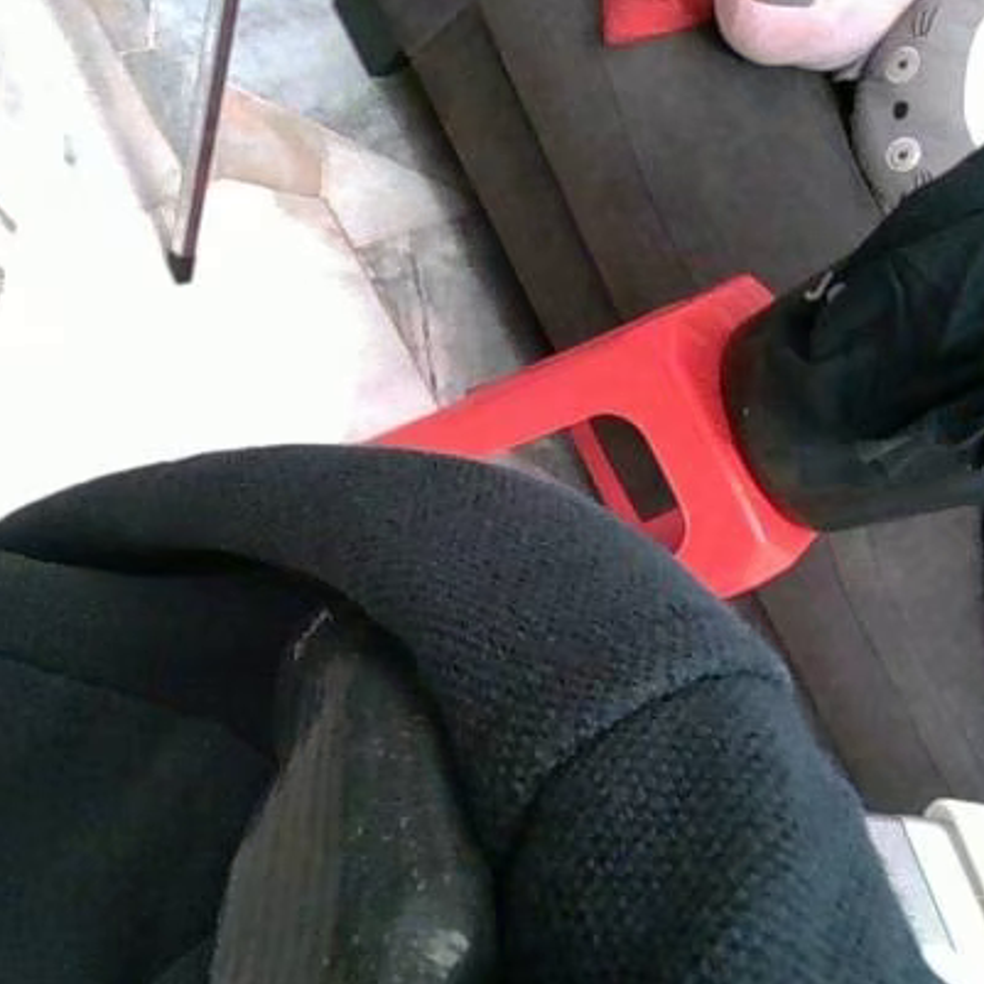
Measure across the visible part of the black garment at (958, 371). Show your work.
Real size ≈ 24.4 cm
Edge pixels: (926, 188), (982, 502)
Apparent size = √((982 − 926)² + (502 − 188)²) = 319 px
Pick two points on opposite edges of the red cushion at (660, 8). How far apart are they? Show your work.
Real size ≈ 10.7 cm
Edge pixels: (604, 8), (712, 8)
Apparent size = 712 − 604 = 108 px
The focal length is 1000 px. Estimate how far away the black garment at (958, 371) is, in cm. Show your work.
Depth = focal length × real size / apparent size = 1000 × 24.4 / 319 = 76.5 cm
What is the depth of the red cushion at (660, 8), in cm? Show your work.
Depth = focal length × real size / apparent size = 1000 × 10.7 / 108 = 99.1 cm
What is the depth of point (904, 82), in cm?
112.7
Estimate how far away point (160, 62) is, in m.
1.09
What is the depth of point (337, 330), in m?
1.17
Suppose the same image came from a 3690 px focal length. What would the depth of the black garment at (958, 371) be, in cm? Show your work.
Depth = focal length × real size / apparent size = 3690 × 24.4 / 319 = 282.2 cm
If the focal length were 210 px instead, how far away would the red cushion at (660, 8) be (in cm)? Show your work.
Depth = focal length × real size / apparent size = 210 × 10.7 / 108 = 20.8 cm
